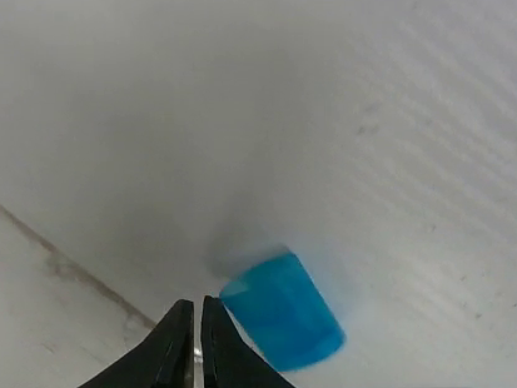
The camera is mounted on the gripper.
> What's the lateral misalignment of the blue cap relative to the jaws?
From here, 0.021m right.
